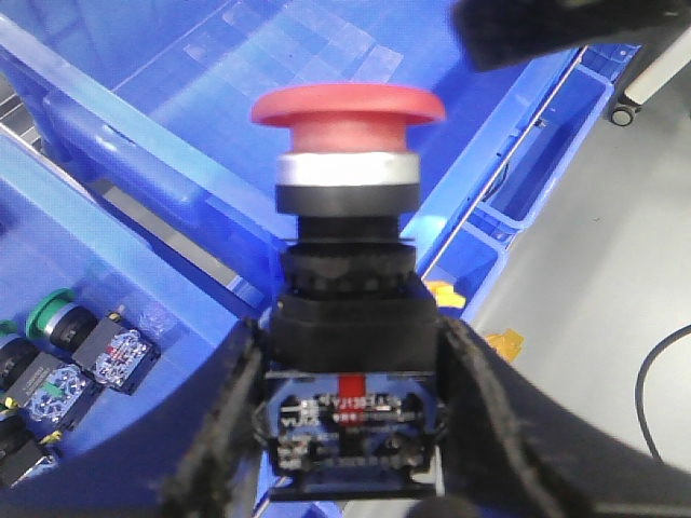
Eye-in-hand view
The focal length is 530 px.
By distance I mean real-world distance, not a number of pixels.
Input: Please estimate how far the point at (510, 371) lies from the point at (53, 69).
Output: about 0.276 meters
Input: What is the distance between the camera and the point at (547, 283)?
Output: about 1.347 meters
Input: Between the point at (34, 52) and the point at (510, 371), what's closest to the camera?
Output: the point at (510, 371)
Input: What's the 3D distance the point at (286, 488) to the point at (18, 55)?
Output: about 0.273 meters
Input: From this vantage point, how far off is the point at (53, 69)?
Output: about 0.273 meters
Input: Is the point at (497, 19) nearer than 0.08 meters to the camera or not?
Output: no
